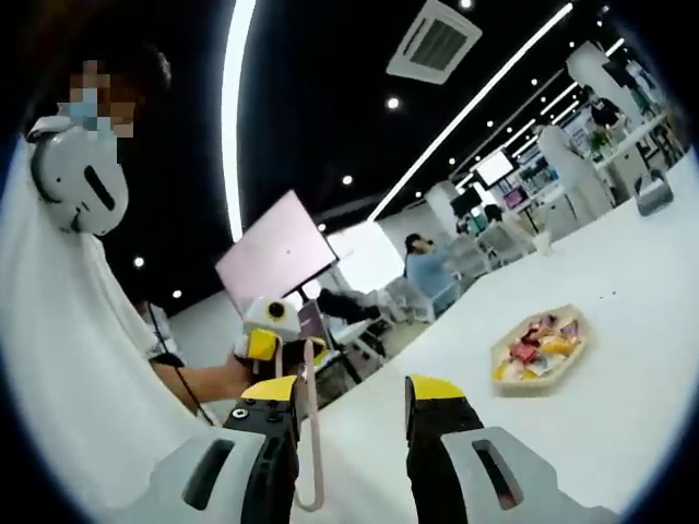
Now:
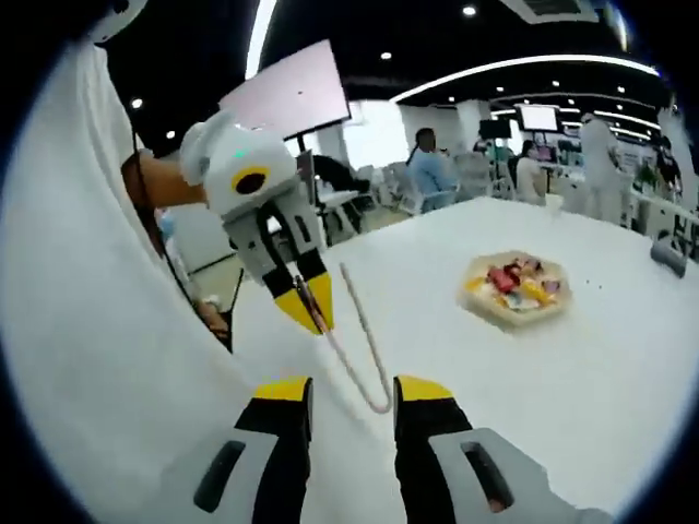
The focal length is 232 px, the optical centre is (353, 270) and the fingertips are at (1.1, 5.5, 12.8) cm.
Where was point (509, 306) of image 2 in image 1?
[537, 374]
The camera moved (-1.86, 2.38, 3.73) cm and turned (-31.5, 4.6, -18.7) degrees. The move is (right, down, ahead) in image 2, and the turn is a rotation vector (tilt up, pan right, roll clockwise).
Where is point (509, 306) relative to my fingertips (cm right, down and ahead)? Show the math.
In image 1: (537, 374)
Lens distortion: too large to triangulate
Depth ≈ 28.4 cm
Right of the camera ≈ 23.1 cm
Down from the camera ≈ 5.3 cm
Offset = (right, down, depth) − fingertips = (23.1, 5.3, 28.4) − (1.1, 5.5, 12.8) = (22.0, -0.2, 15.6) cm
Between the fingers? no
